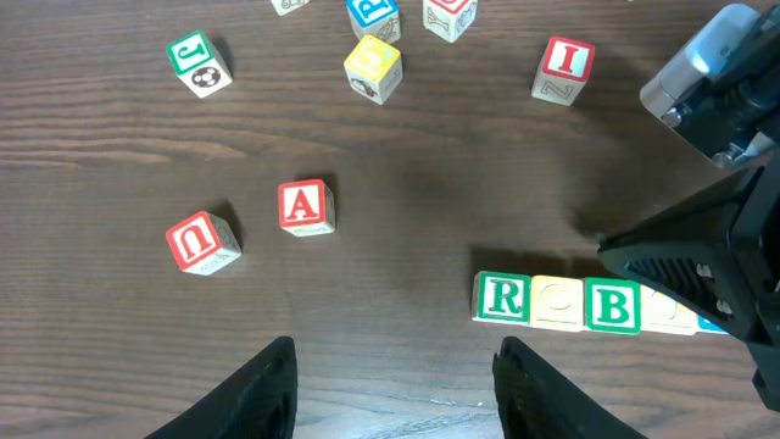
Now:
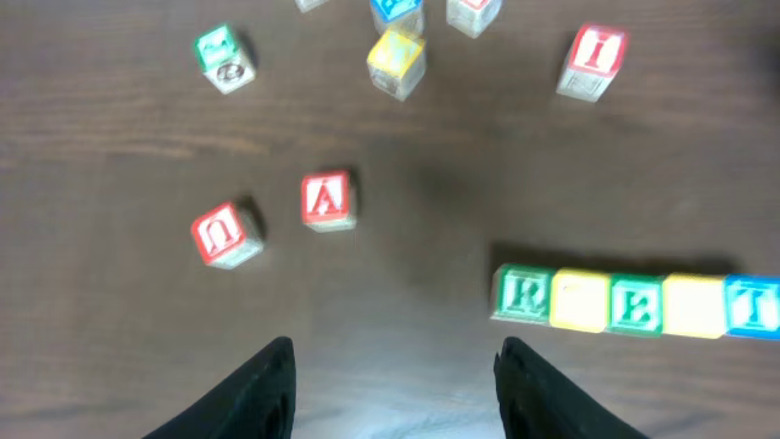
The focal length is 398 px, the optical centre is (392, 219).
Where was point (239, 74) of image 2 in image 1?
[215, 78]
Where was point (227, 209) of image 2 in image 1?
[203, 216]
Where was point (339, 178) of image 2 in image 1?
[316, 184]
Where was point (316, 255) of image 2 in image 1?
[295, 260]
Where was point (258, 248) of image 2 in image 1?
[236, 254]
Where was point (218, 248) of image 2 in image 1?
[195, 254]
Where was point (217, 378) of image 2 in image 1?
[195, 387]
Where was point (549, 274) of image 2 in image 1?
[527, 277]
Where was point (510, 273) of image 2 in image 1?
[489, 276]
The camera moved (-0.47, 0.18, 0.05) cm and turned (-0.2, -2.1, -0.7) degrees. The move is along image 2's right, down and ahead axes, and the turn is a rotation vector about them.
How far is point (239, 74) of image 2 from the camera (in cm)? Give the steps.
Match in image 1: (215, 78)
Lens distortion: small
Without the rotation = (215, 78) rotated by (0.2, 2.1, 0.7) degrees = (234, 77)
Shift in x = 234 - 239 = -5 px, too small to triangulate
Depth by eye ≈ 30.8 cm
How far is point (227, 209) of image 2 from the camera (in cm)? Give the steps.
Match in image 1: (203, 216)
Lens distortion: small
Without the rotation = (203, 216) rotated by (0.2, 2.1, 0.7) degrees = (221, 212)
Shift in x = 221 - 227 = -6 px, too small to triangulate
Depth by eye ≈ 26.2 cm
